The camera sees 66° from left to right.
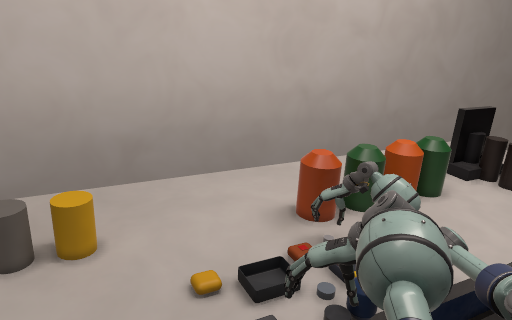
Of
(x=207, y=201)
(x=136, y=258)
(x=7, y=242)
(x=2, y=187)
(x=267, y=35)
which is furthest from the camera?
(x=267, y=35)

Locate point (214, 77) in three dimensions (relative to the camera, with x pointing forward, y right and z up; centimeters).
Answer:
(241.9, -25.7, 51.1)

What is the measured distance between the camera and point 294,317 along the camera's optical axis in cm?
101.5

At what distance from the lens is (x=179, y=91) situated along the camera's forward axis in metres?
2.35

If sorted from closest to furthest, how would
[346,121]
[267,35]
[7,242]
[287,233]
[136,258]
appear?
[7,242] → [136,258] → [287,233] → [267,35] → [346,121]

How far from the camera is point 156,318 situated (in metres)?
0.99

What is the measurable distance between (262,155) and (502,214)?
4.978 feet

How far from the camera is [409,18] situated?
2987mm

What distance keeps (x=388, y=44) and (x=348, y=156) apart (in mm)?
1741

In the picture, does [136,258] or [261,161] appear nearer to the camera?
[136,258]

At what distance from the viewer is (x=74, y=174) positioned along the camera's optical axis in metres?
2.22

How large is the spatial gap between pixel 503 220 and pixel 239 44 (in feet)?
5.55

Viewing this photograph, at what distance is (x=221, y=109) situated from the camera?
2511mm

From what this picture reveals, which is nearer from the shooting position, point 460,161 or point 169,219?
point 169,219

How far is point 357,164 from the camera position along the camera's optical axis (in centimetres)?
156.4

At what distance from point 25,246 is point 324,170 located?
996 mm

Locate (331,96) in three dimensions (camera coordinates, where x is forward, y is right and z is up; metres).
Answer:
(2.884, 0.557, 0.469)

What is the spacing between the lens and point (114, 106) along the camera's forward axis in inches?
86.71

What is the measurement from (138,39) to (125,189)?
2.989ft

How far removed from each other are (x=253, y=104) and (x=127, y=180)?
0.94 m

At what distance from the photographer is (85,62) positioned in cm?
206.4

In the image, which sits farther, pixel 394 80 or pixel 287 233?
pixel 394 80

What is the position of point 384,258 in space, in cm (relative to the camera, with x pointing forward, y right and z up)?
(47.3, 15.5, -11.9)
